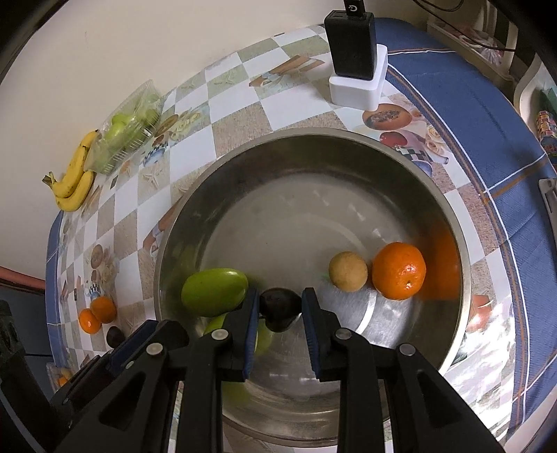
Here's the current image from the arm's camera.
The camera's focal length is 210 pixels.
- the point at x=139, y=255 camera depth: 0.215 m
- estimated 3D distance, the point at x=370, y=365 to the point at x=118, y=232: 0.321 m
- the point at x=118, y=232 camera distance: 0.242 m
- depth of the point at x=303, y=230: 0.162 m
